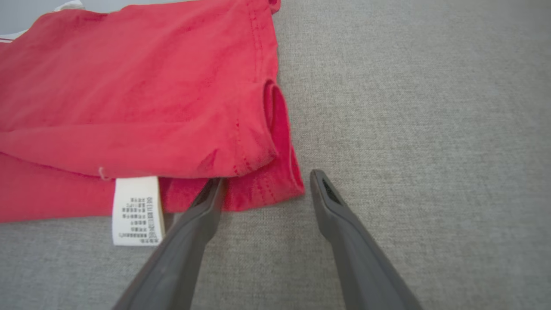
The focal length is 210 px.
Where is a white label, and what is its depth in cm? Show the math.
Pixel: (138, 224)
Edge pixels: (138, 177), (138, 245)
Apparent size = 245 - 177 = 68 px
Actual size ≈ 3.2 cm
Depth = focal length · actual size / apparent size = 210 · 3.2 / 68 = 9.9 cm
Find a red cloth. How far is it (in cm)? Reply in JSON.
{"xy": [140, 93], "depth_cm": 14.6}
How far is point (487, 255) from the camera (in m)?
0.085
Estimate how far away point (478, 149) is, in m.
0.107
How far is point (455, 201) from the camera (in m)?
0.096
